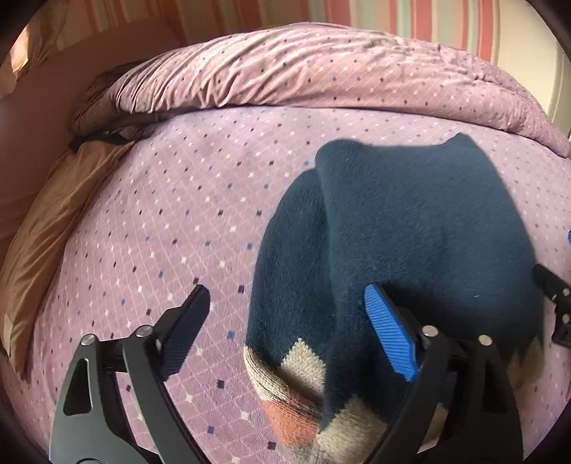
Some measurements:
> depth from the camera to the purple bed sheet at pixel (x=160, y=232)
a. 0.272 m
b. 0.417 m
a
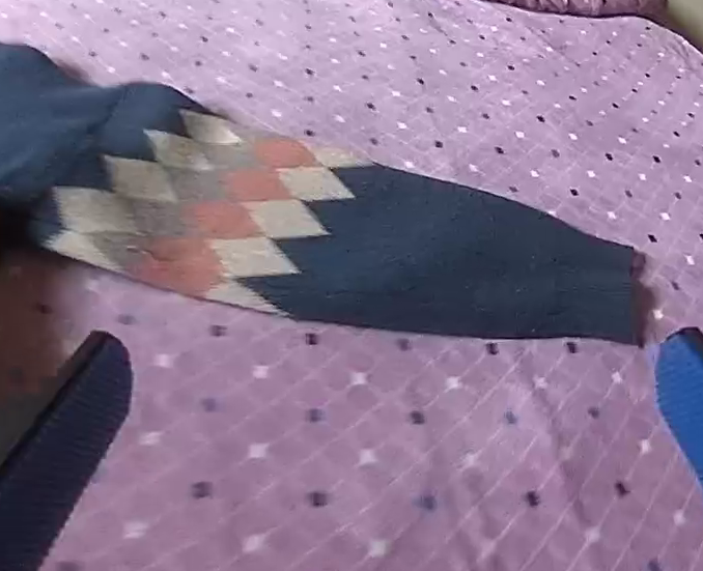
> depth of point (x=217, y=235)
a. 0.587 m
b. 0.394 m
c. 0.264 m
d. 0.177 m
b
